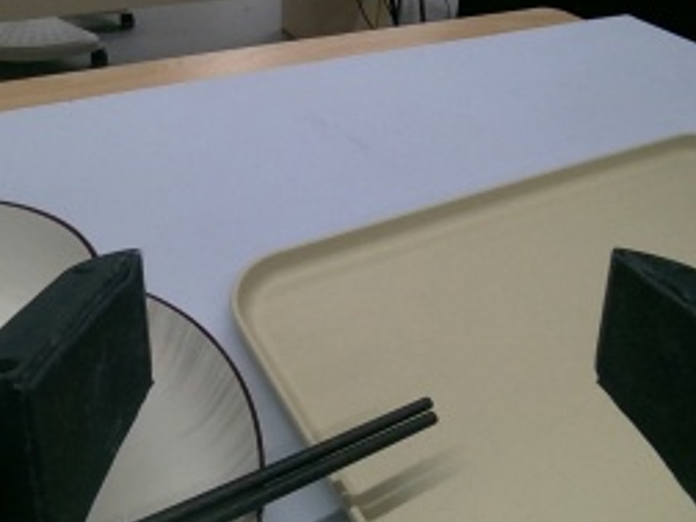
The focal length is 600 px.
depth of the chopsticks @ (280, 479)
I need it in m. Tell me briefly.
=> Close to 0.18 m.
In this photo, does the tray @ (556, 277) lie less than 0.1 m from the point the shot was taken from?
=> no
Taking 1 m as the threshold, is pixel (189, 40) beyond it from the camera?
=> yes
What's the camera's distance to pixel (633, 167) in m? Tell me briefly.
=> About 0.41 m from the camera.
